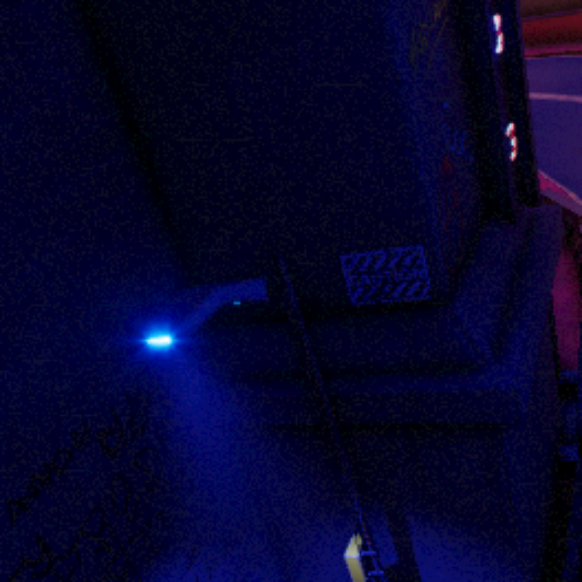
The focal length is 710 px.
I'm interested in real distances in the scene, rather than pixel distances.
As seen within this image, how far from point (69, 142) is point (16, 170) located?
2.64 feet

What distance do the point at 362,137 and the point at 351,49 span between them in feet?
2.52

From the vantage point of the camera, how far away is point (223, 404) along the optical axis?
8390 mm

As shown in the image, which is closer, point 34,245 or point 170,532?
point 34,245

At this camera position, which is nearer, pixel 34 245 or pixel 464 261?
pixel 34 245

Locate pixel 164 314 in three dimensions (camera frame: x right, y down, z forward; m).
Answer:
(-0.94, 0.20, 5.13)

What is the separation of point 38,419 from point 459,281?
4.69 m

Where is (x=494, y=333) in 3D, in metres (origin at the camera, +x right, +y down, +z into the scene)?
(2.12, 0.52, 7.60)

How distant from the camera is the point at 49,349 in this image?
6.41m

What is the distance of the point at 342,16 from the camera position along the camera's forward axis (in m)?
6.62

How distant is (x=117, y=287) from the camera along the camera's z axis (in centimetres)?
738

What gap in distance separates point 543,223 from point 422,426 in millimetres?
3666

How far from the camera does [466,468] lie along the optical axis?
7.89 m

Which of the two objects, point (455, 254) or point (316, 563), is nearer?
point (455, 254)

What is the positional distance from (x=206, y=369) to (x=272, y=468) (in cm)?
162

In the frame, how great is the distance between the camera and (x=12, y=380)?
5963mm

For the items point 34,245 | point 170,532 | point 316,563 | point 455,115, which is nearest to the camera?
point 34,245

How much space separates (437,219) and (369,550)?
12.2ft

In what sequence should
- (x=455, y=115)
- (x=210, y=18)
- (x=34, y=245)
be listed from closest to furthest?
1. (x=34, y=245)
2. (x=210, y=18)
3. (x=455, y=115)

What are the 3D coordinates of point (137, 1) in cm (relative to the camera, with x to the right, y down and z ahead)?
(-150, -269, 722)

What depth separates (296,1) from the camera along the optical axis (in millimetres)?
6697

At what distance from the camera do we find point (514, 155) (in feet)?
36.8

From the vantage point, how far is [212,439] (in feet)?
28.3
